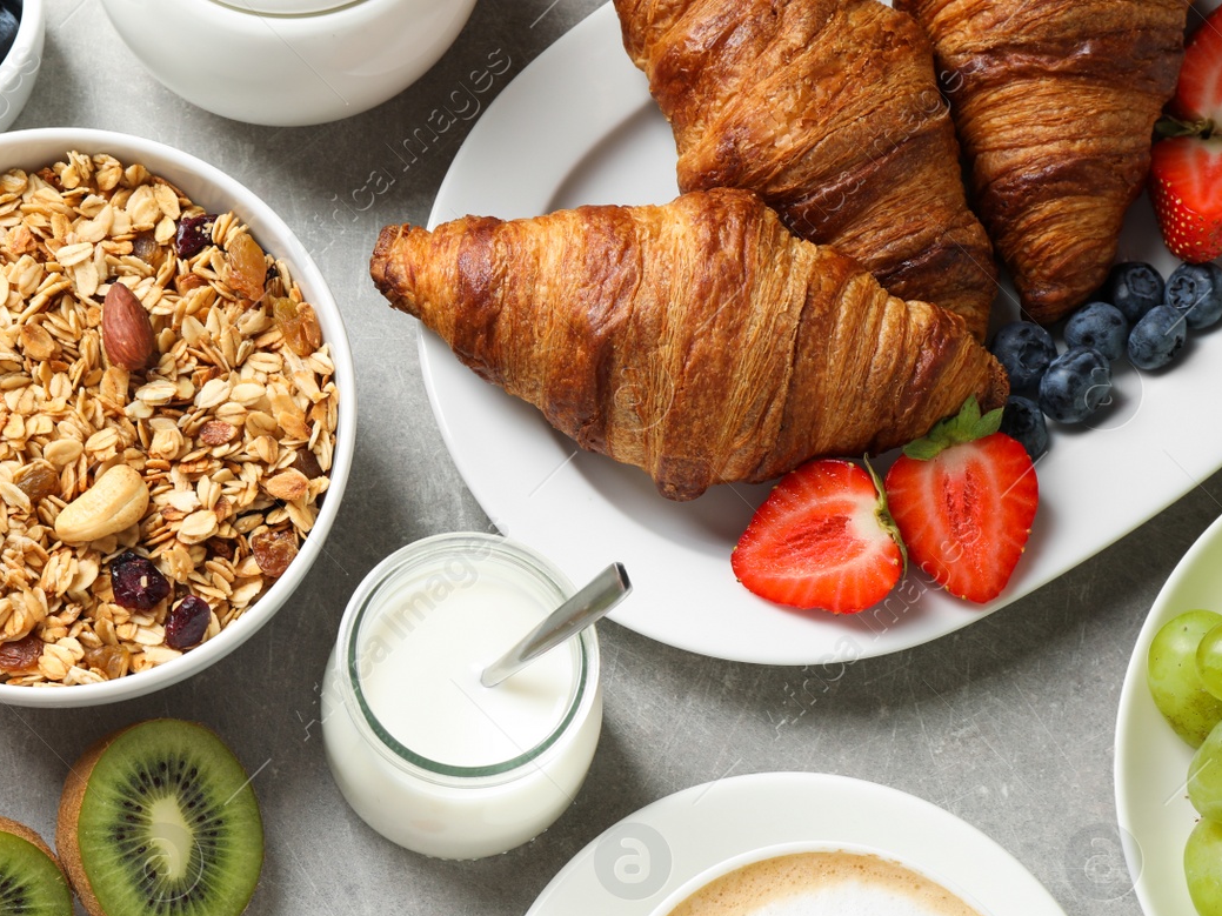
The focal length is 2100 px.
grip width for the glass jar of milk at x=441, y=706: 2.5 inches
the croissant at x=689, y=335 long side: 6.0 inches
